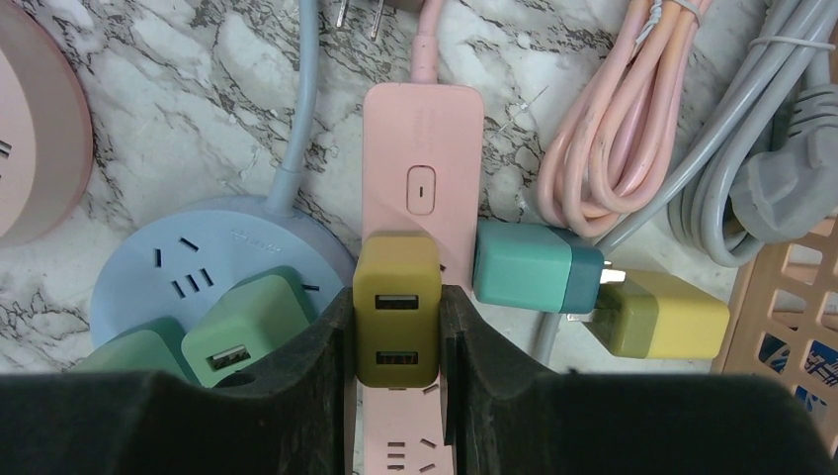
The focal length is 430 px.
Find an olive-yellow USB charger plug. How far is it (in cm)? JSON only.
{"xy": [396, 282], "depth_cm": 12.2}
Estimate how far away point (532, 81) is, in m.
0.17
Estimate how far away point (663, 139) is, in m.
0.16
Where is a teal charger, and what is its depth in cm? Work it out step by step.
Pixel: (540, 266)
Edge pixels: (475, 261), (601, 275)
Size in the image = sqrt((601 - 475)**2 + (275 - 261)**2) = 127 px
Physical size ~ 4.3 cm
Depth = focal length * physical size / size in the image = 430 * 4.3 / 127 = 14.6 cm
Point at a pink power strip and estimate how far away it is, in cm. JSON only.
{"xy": [423, 118], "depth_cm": 14.2}
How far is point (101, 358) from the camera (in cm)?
14.1
